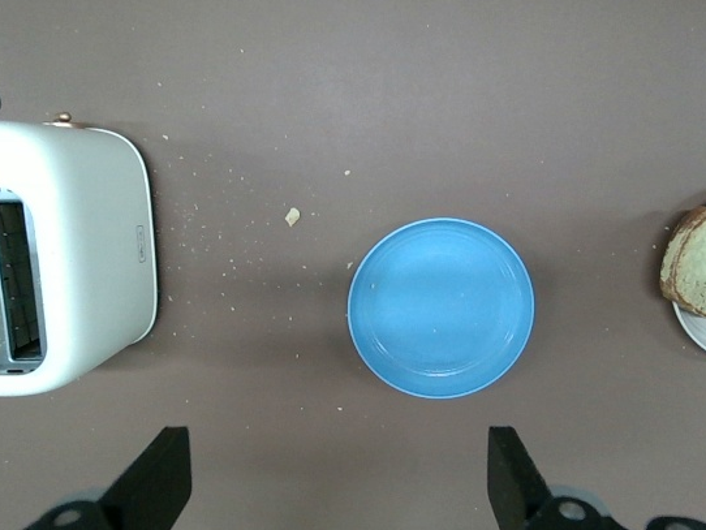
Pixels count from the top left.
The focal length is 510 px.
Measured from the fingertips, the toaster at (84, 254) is 33.8 centimetres away.
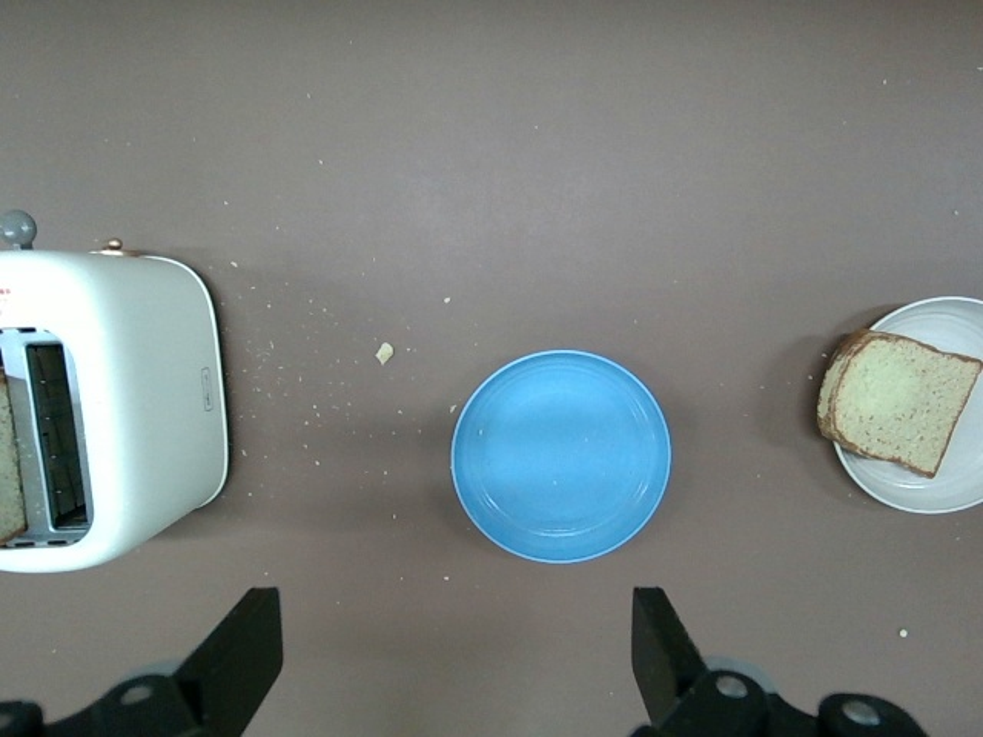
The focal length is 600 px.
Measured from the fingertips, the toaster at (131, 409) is 34.5 centimetres away.
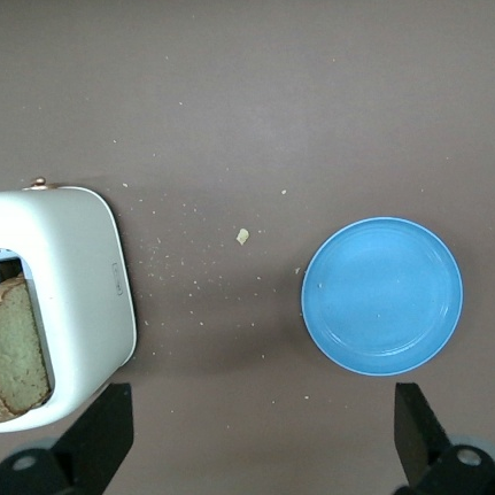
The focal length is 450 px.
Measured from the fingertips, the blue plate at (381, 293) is 41.8 centimetres away.
